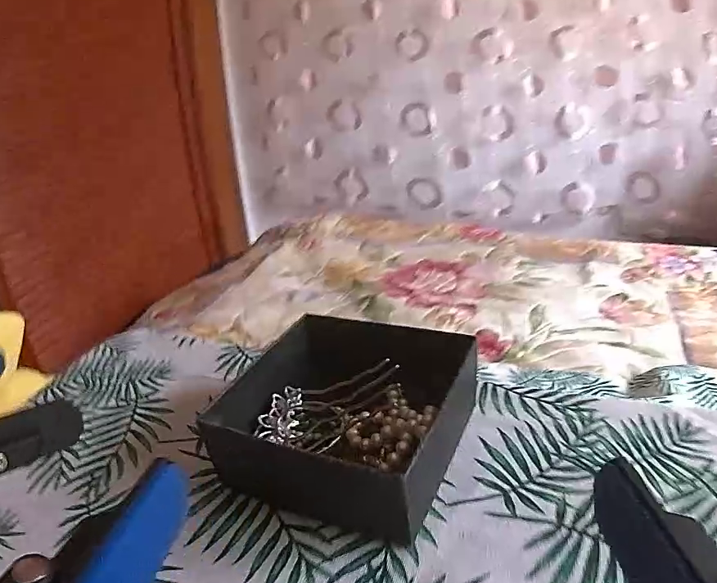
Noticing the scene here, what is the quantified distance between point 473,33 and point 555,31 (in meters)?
0.328

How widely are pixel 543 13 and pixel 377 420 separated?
193.2 cm

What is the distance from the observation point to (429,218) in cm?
221.0

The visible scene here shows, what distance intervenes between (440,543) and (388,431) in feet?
0.234

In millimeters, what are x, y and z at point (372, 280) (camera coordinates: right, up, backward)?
(33, 27, -1228)

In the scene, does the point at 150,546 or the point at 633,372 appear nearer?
the point at 150,546

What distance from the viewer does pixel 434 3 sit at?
1795 mm

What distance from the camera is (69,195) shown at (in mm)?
965

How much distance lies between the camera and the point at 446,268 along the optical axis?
1.256 meters

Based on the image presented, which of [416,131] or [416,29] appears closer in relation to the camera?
[416,29]

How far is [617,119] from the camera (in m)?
1.735

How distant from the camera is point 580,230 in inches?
78.16

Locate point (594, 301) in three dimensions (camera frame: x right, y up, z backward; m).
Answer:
(0.518, -0.018, -1.025)

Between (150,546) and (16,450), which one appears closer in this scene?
(150,546)

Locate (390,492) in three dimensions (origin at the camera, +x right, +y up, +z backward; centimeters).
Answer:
(1.4, -9.3, -22.0)

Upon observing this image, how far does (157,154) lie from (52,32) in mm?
454

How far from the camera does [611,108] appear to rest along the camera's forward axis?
1.727 metres

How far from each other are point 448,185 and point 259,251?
1.030m

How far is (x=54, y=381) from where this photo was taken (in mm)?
427

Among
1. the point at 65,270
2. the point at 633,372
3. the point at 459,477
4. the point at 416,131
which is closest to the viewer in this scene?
the point at 459,477

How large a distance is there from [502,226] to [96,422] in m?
1.973

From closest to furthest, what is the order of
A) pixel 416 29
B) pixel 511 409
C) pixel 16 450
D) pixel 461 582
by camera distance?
1. pixel 16 450
2. pixel 461 582
3. pixel 511 409
4. pixel 416 29

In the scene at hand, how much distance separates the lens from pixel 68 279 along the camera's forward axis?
978 mm
